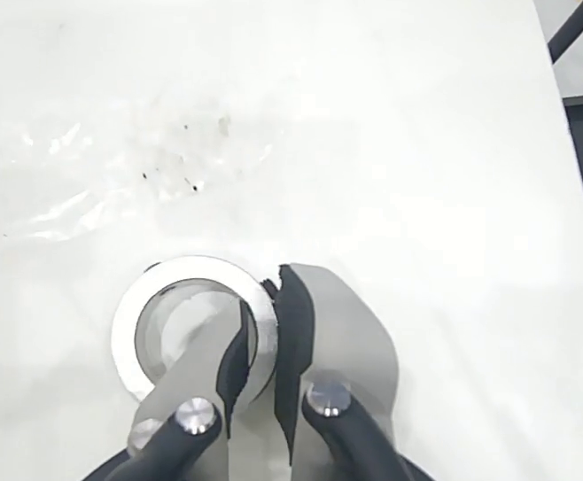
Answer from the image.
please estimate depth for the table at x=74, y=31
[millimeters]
154 mm

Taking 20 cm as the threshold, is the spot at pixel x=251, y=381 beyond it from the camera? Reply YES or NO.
NO

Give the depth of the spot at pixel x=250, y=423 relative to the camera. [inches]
5.0 in

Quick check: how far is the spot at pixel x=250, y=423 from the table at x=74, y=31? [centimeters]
14.7 cm

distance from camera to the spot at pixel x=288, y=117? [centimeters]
14.8 cm

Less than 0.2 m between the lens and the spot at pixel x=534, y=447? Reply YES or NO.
YES

